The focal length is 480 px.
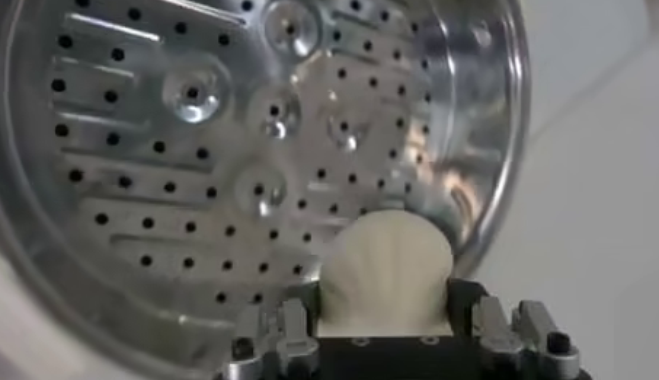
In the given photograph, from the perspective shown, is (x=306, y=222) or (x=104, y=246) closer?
(x=104, y=246)

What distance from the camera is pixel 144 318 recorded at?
287 millimetres

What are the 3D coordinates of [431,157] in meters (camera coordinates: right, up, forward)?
(0.079, 0.025, 0.365)

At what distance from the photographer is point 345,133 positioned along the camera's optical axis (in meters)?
0.337

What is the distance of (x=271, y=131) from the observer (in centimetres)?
31.5

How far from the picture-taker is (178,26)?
0.279m

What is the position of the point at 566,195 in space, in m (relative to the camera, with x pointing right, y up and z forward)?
(0.257, -0.006, 0.501)

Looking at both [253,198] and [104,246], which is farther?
[253,198]

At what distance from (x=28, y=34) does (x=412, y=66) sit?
237 millimetres

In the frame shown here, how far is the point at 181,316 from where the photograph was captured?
308 mm

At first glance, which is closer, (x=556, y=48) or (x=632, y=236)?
(x=632, y=236)

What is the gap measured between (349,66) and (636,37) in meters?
0.557

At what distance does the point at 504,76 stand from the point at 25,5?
27.4 cm

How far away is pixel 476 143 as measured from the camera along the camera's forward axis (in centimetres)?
33.5

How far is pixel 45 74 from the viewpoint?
25.5 cm

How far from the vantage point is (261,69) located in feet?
0.996

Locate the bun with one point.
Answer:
(387,272)

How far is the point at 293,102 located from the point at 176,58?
7.6cm
